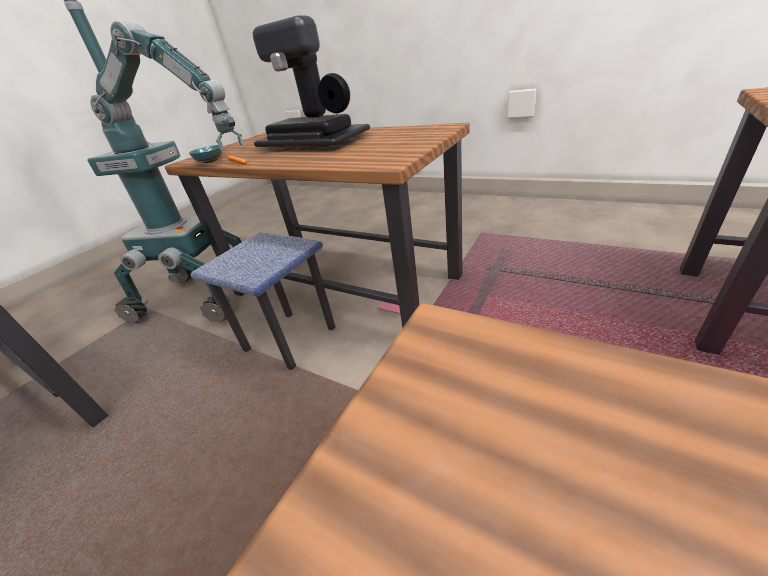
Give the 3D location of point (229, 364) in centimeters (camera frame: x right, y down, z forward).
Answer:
(-68.2, 33.8, 150.2)

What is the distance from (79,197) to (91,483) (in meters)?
2.368

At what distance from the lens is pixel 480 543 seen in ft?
0.720

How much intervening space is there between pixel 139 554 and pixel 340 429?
1.077m

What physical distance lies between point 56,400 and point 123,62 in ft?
4.659

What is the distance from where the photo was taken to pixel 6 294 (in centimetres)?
226.8

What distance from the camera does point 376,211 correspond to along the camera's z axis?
278.5cm

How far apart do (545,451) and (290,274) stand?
156.7cm

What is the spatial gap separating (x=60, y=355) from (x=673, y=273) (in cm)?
308.1

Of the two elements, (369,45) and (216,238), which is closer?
(216,238)

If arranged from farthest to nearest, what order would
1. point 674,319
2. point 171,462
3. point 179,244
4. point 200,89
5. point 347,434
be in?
1. point 179,244
2. point 674,319
3. point 200,89
4. point 171,462
5. point 347,434

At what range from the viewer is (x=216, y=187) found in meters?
3.489

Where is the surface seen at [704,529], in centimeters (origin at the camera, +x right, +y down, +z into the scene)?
(19.7, 14.9, 21.0)

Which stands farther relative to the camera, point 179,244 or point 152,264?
point 152,264

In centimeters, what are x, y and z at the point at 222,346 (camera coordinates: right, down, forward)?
(-76.5, 27.7, 161.1)

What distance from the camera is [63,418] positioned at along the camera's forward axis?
1377 millimetres

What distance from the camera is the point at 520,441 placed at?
270mm

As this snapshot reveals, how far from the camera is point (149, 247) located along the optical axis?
5.655ft

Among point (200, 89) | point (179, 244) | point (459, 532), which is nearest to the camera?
point (459, 532)

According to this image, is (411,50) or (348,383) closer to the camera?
(348,383)

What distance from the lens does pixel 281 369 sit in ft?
4.702

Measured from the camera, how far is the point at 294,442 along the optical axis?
1145 millimetres

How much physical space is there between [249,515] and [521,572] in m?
1.021
